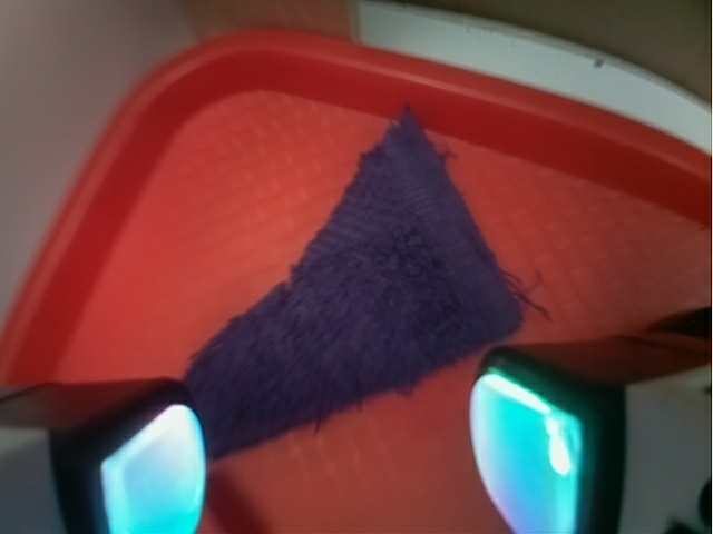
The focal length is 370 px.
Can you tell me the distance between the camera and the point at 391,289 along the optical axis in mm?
107

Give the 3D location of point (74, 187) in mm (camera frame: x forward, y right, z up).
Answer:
(135, -102, 33)

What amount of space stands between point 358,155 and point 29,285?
0.13 meters

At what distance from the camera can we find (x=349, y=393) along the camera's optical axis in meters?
0.10

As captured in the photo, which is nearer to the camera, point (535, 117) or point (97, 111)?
point (535, 117)

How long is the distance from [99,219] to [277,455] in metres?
0.11

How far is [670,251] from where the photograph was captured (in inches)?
4.38

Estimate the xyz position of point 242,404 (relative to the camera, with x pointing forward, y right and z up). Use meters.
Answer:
(0.105, -0.028, -0.038)

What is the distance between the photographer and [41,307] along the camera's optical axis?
0.415 ft

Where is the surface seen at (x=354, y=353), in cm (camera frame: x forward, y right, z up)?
(10.4, 0.5, -2.3)

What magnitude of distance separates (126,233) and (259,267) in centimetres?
5.7

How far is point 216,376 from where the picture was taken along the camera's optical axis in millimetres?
106

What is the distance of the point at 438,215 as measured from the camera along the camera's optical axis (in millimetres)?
112

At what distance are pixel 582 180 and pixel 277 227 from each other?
0.349 ft

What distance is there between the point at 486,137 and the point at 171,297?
0.411 ft

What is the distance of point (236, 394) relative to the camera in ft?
0.34

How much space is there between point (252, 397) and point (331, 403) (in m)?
0.02

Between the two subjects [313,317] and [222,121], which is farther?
[222,121]

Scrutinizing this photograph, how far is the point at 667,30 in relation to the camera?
0.12m

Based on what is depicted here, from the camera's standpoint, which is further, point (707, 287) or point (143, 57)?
point (143, 57)

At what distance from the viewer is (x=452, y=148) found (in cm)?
13.0
